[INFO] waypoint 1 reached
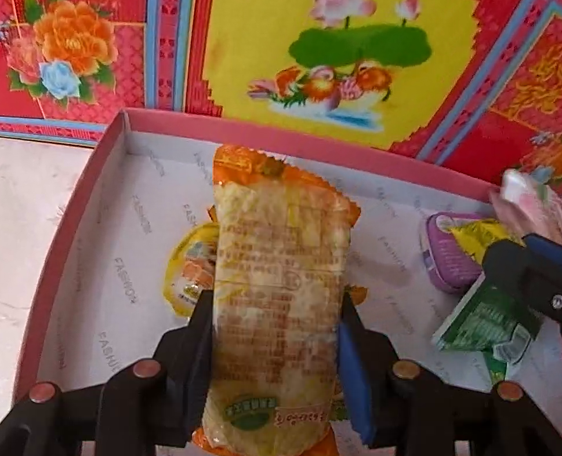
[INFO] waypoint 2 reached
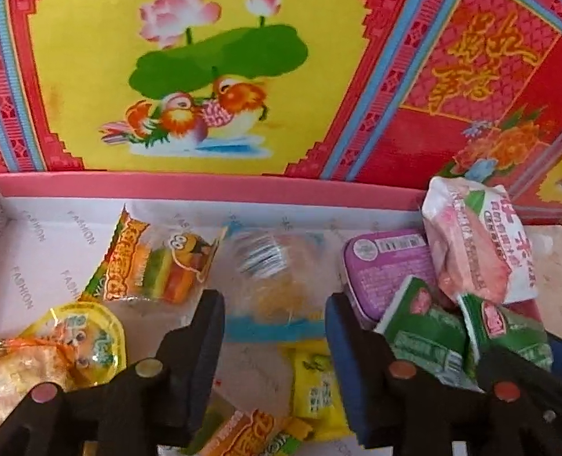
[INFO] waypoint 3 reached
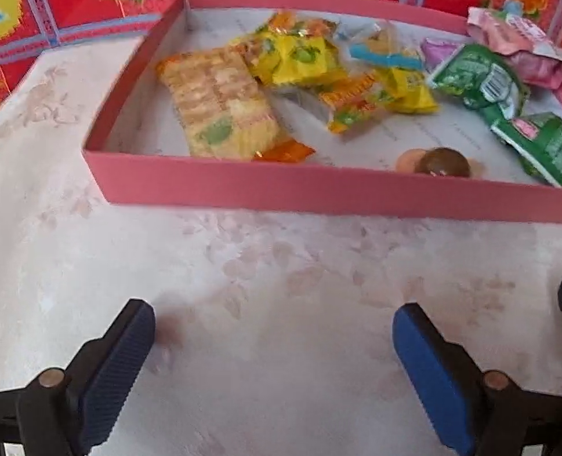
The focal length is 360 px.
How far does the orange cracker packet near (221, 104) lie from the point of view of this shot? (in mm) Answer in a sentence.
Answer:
The range from the camera to the orange cracker packet near (221, 104) is 144 millimetres.
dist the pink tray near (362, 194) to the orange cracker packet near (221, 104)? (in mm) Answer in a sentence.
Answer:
The distance of the pink tray near (362, 194) from the orange cracker packet near (221, 104) is about 71 millimetres.
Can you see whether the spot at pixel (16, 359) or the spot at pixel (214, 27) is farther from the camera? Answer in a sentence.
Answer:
Checking the spot at pixel (16, 359) against the spot at pixel (214, 27), the farther from the camera turns out to be the spot at pixel (214, 27).
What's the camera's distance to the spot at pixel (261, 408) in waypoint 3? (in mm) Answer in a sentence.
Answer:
The spot at pixel (261, 408) in waypoint 3 sits 104 millimetres from the camera.
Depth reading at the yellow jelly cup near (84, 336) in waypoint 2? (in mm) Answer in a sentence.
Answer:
The yellow jelly cup near (84, 336) in waypoint 2 sits 108 millimetres from the camera.
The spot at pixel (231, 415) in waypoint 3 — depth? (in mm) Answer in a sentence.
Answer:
The camera depth at the spot at pixel (231, 415) in waypoint 3 is 102 millimetres.
